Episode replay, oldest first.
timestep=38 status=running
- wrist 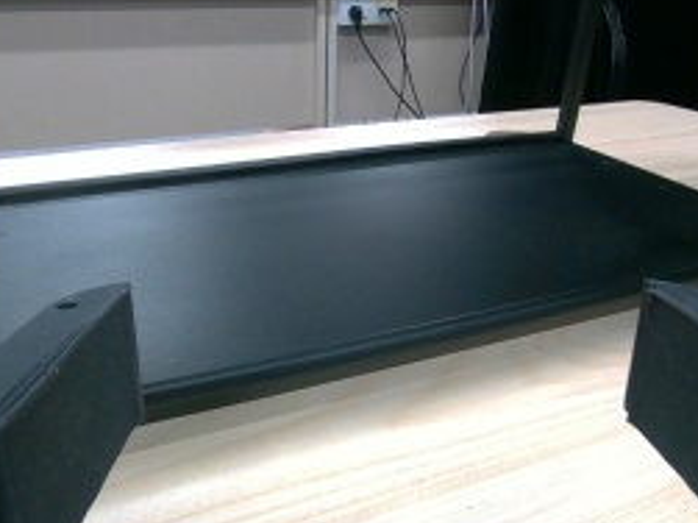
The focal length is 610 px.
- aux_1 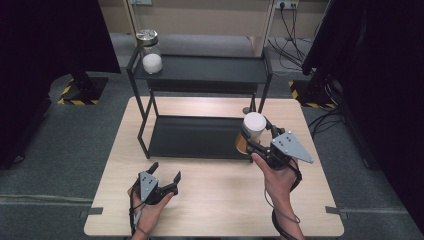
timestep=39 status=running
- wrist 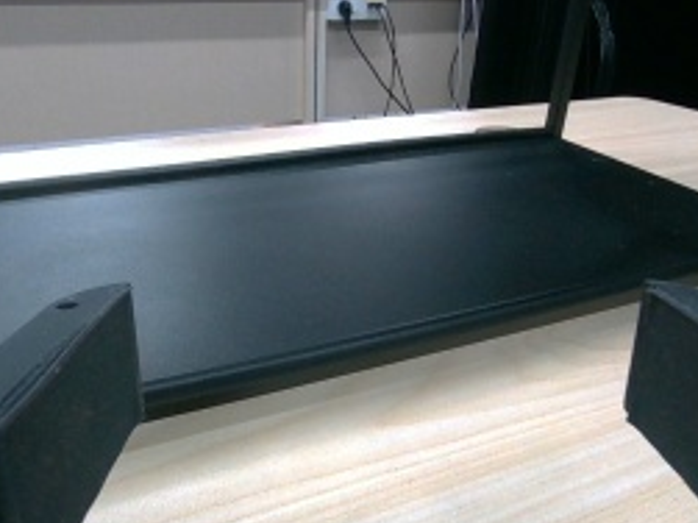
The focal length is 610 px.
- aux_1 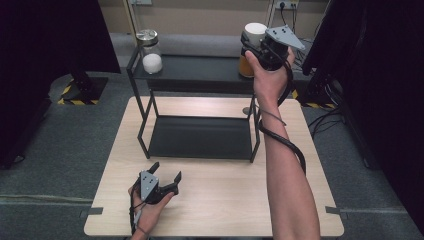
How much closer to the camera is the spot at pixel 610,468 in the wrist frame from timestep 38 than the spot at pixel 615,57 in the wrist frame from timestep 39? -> 1100mm
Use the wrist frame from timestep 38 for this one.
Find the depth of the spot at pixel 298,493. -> 160mm
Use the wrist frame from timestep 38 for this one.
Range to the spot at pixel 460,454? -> 174mm
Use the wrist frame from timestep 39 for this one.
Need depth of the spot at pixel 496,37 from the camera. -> 1330mm
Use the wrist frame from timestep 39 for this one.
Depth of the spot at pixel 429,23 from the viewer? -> 1690mm
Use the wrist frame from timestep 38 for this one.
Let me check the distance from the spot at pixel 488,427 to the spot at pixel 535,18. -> 1315mm
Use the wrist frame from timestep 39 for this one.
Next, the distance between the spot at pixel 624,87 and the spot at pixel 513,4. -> 292mm
